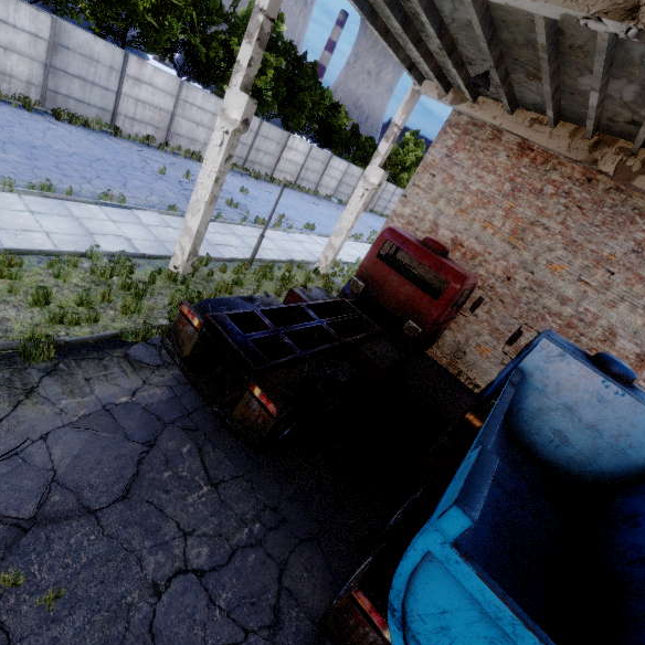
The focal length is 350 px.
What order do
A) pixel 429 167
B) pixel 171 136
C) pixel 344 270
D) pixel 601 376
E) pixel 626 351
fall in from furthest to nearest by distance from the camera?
pixel 171 136
pixel 344 270
pixel 429 167
pixel 626 351
pixel 601 376

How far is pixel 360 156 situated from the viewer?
42243 mm

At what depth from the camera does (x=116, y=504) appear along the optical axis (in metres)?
4.52

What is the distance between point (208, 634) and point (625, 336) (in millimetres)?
12491

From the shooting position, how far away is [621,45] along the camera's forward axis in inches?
238

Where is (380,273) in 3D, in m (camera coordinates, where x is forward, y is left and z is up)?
(10.45, -1.70, 1.47)

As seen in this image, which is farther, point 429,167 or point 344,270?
point 344,270

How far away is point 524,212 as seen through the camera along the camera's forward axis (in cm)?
1159

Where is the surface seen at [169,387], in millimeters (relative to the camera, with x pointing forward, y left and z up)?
(6497, 2837, -1183)

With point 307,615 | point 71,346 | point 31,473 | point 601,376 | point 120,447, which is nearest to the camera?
point 31,473

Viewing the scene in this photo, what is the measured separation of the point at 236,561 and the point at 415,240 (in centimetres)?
870

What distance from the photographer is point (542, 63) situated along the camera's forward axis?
7.10 m

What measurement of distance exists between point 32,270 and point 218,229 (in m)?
7.57

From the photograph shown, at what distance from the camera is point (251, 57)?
24.2 ft

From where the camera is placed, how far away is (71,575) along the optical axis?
376cm

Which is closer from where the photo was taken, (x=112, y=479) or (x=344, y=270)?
(x=112, y=479)

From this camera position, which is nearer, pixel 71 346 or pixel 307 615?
pixel 307 615

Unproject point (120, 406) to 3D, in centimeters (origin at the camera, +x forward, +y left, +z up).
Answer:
(565, 325, -135)

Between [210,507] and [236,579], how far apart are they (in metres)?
0.98

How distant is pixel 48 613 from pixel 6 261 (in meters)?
6.37

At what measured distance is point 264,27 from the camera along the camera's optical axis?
717 centimetres

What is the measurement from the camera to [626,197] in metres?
10.2

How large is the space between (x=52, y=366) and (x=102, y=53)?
1752 centimetres
